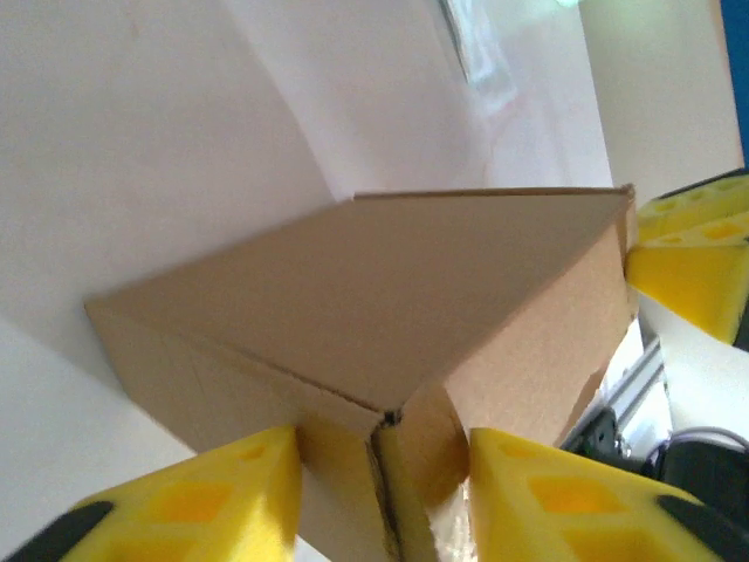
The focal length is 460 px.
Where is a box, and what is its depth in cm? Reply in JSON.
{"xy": [383, 324], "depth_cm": 11.1}
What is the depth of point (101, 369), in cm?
18.5
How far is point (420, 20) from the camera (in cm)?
34.9
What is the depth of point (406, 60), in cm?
33.4
